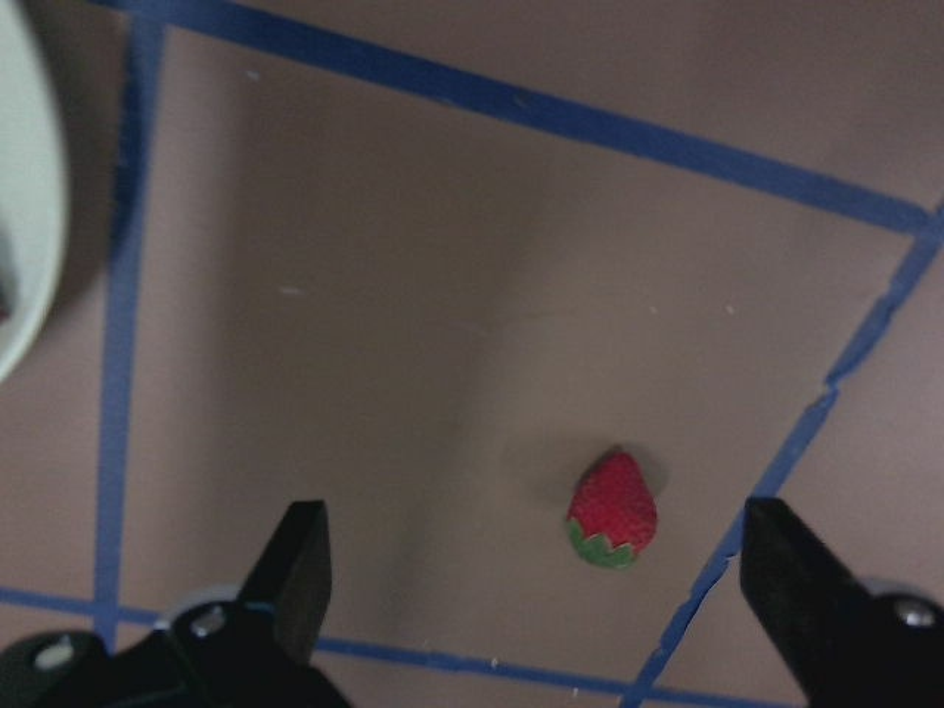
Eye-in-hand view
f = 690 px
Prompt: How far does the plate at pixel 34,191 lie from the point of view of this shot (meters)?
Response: The plate at pixel 34,191 sits 0.178 meters from the camera.

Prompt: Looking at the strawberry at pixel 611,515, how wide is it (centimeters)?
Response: The width of the strawberry at pixel 611,515 is 3.3 centimeters.

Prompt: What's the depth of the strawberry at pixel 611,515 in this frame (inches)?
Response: The z-distance from the camera to the strawberry at pixel 611,515 is 9.3 inches.

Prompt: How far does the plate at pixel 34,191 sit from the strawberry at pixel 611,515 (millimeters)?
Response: The actual distance between the strawberry at pixel 611,515 and the plate at pixel 34,191 is close to 196 millimeters.

